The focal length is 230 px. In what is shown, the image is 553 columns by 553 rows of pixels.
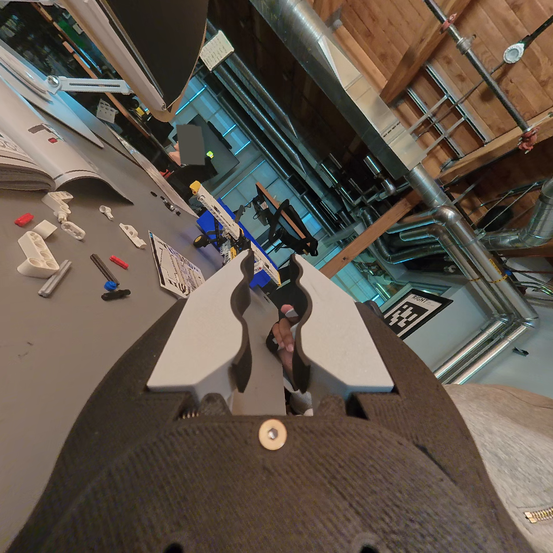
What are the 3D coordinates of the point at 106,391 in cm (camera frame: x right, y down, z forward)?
(-4.5, 3.1, 6.2)

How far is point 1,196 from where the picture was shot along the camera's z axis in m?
0.152

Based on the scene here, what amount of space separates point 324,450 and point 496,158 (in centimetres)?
308.9

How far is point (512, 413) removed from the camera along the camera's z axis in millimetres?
259

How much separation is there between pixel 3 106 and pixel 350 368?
0.312 metres

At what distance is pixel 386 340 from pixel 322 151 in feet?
17.590

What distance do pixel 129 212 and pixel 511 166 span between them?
12.088 ft

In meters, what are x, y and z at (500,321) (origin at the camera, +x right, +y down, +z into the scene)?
(2.660, 0.540, 2.760)

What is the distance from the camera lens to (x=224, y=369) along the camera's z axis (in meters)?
0.068

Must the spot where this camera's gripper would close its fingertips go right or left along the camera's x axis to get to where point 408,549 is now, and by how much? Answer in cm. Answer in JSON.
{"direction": "right", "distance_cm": 2.1}

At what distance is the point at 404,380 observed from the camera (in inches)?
2.56

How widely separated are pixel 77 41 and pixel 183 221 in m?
5.247

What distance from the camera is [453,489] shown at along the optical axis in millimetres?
43

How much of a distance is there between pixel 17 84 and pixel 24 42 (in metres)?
4.705

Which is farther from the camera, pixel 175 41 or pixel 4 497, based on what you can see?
pixel 175 41

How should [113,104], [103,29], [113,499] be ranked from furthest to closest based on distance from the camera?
1. [113,104]
2. [103,29]
3. [113,499]

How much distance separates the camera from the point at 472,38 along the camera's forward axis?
64.89 inches

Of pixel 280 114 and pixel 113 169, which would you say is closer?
pixel 113 169

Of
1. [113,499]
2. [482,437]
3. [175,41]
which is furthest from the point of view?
[175,41]

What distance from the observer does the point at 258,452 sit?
0.156ft

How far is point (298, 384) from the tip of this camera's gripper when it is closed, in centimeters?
9.0

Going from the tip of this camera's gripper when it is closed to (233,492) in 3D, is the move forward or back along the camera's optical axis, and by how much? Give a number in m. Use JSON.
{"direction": "back", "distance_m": 0.110}

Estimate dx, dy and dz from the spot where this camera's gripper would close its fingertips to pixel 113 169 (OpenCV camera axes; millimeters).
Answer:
(-287, -173, 255)

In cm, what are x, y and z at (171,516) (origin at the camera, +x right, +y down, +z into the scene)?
(-1.8, 4.1, 4.0)

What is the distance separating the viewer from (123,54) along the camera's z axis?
31.9cm

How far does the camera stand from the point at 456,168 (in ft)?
8.632

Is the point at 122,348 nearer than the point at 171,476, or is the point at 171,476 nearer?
the point at 171,476
